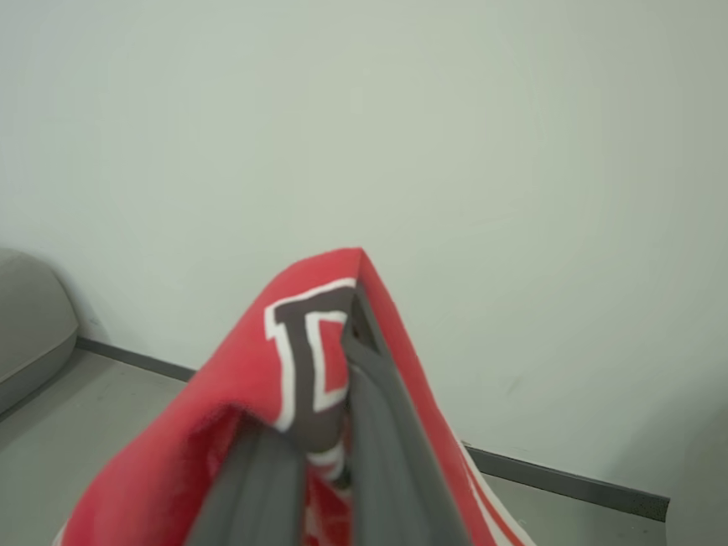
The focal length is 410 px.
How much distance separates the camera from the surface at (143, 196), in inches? 27.0 inches
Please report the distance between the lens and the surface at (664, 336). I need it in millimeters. 468 millimeters
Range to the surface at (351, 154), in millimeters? 507 millimeters
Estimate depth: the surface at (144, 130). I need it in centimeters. 61.4 centimeters
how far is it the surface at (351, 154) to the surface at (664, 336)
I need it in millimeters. 393 millimeters
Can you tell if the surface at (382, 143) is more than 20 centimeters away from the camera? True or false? true
